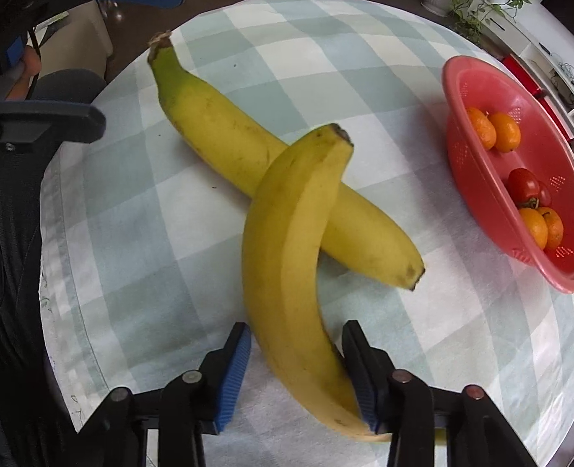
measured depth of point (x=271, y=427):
4 inches
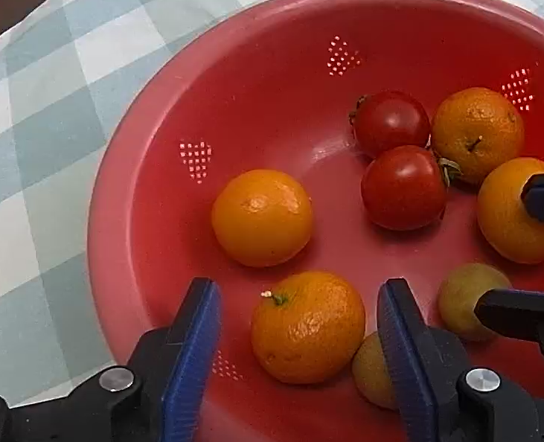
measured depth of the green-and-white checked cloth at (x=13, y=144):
9 inches
